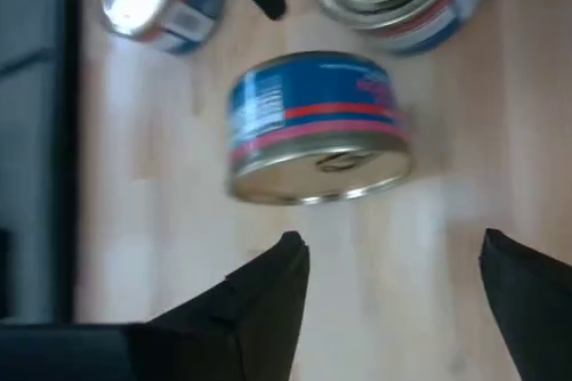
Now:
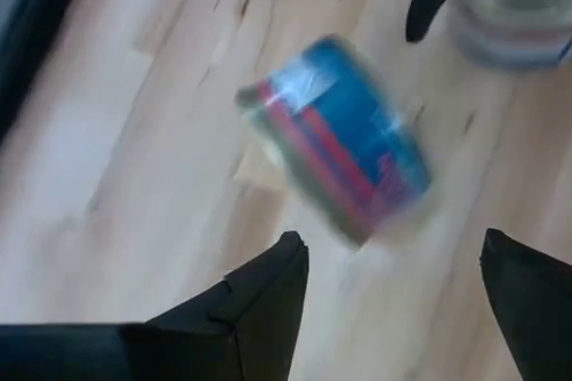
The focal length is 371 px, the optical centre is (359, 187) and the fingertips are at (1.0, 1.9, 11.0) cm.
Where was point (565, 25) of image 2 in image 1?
out of view
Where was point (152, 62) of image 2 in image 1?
[150, 182]
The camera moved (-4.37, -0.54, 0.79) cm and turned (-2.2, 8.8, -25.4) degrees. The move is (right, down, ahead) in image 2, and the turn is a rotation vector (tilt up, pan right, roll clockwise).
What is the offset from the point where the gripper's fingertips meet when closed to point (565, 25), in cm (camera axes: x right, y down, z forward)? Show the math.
In image 1: out of view, so can't triangulate
Estimated depth ~ 15.3 cm
Right of the camera ~ 8.6 cm
Down from the camera ~ -6.8 cm
From the fingertips = (right, down, depth) - fingertips = (8.6, -6.8, 15.3) - (1.0, 1.9, 11.0) = (7.6, -8.7, 4.3) cm
Would the fingertips close on that exact spot? no
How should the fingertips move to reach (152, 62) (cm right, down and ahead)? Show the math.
In image 1: (150, 182)
Lens distortion: small
With the camera's turn undone = (150, 182) rotated by (2.2, -8.8, 25.4) degrees = (97, 54)
Parallax in x = 97 - 152 = -55 px
Pixels from centre = 97 - 359 = -262 px
Depth = (focal length * move right - pixels from centre * move ahead) / parallax = (371 * (-4.37) - (-262) * 0.79) / (-55) = (-1621.27 - (-206.98)) / (-55) = -1414.29 / (-55) = 25.7 cm
Right of the camera ~ -14.6 cm
Down from the camera ~ -8.7 cm
From the fingertips = (right, down, depth) - fingertips = (-14.6, -8.7, 25.7) - (1.0, 1.9, 11.0) = (-15.6, -10.6, 14.7) cm
Would the fingertips close on that exact spot? no
